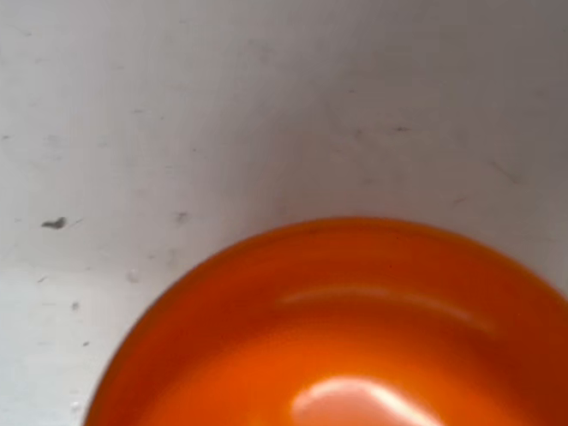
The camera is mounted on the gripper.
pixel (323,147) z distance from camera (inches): 6.4
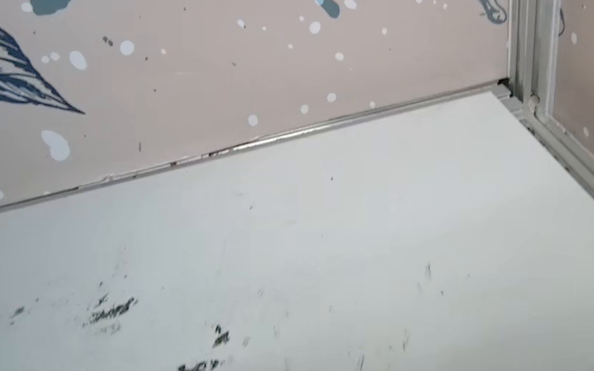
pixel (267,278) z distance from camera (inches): 13.6
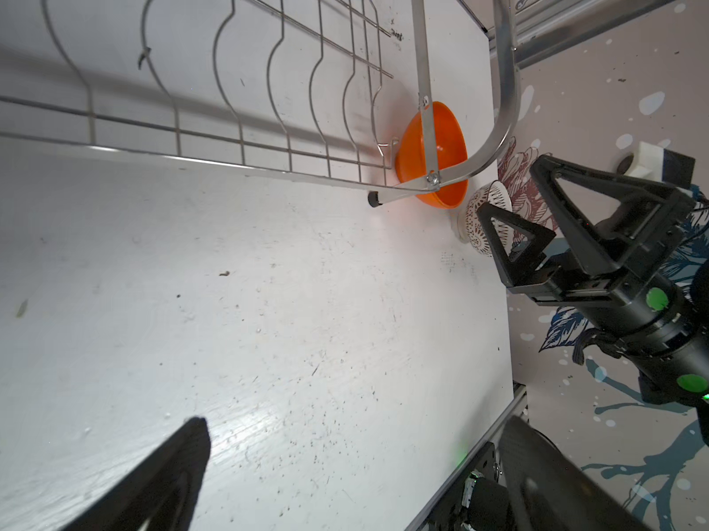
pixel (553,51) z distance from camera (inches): 8.2
